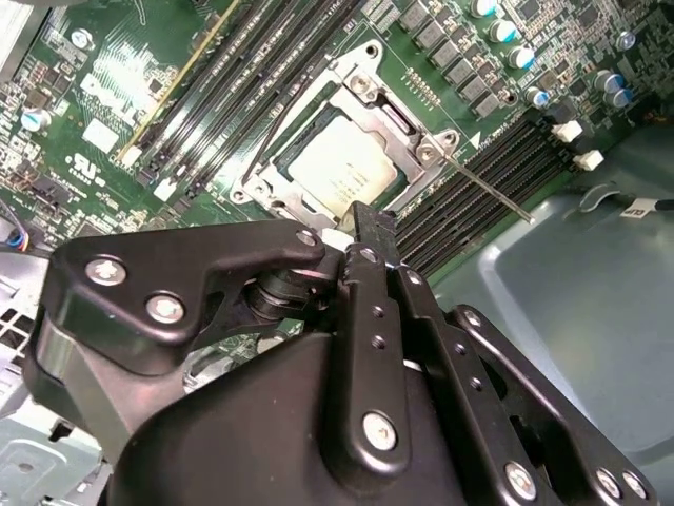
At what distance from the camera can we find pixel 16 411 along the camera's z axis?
6.91 inches

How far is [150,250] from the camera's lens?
0.08 meters

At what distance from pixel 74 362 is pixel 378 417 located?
0.05 meters

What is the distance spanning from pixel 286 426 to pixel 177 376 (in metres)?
0.02

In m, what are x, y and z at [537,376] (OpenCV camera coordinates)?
(0.051, 0.032, 0.104)

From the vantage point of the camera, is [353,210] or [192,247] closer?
[192,247]

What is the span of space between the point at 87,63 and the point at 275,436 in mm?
190

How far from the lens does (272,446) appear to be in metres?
0.06

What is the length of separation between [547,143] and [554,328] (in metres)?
0.09

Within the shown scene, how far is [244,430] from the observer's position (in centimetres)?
6.1

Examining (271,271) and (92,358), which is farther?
(271,271)

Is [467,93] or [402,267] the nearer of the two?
[402,267]

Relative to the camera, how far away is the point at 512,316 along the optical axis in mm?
196

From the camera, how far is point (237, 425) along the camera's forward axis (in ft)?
0.20

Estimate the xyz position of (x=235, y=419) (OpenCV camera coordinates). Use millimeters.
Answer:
(-15, 25, 62)

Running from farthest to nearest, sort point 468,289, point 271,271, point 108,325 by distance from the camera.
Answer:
point 468,289 → point 271,271 → point 108,325

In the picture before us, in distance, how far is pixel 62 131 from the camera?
0.642 feet

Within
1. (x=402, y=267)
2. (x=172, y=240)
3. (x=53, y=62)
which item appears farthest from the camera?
(x=53, y=62)

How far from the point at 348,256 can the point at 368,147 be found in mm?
95

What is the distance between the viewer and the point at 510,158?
0.20 m

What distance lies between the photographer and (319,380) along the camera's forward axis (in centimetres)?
7.7

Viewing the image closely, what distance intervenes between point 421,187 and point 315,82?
0.07 m

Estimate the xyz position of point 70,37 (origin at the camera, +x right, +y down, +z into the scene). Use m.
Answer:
(-0.113, -0.091, 0.176)
